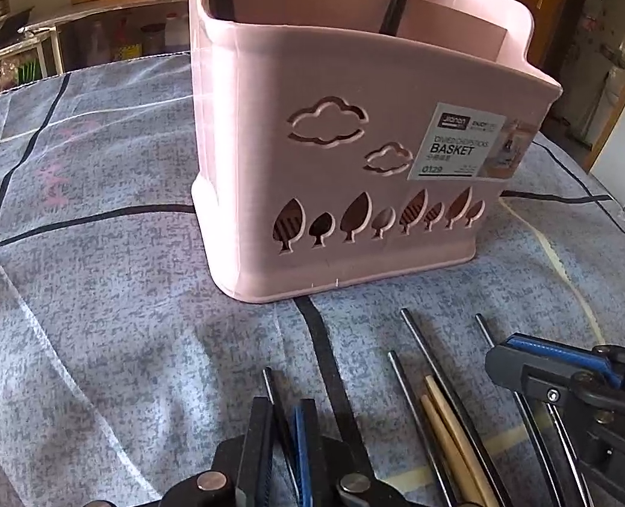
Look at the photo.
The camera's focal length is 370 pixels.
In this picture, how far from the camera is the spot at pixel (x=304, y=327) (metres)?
0.145
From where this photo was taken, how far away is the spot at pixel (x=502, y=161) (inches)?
5.9
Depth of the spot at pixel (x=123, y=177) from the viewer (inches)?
7.7
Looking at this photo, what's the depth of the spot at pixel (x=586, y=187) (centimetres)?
31.5
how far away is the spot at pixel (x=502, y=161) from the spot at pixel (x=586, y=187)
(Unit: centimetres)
26.9
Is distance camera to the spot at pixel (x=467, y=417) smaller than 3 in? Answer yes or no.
No
